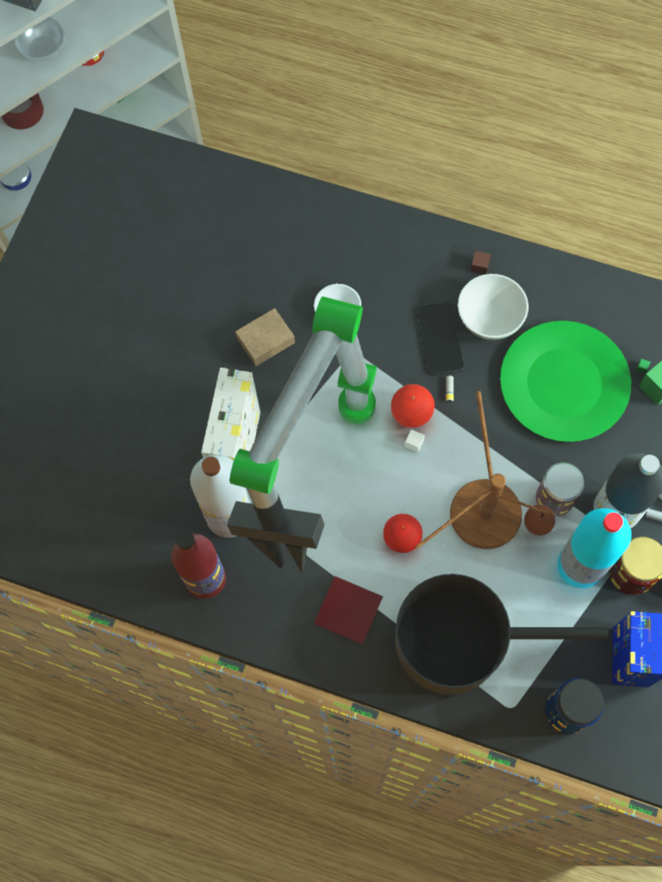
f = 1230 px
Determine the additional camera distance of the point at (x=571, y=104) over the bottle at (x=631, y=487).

~5.2 feet

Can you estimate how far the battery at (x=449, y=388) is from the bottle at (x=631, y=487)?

~1.5 feet

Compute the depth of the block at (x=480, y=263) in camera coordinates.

~8.1 feet

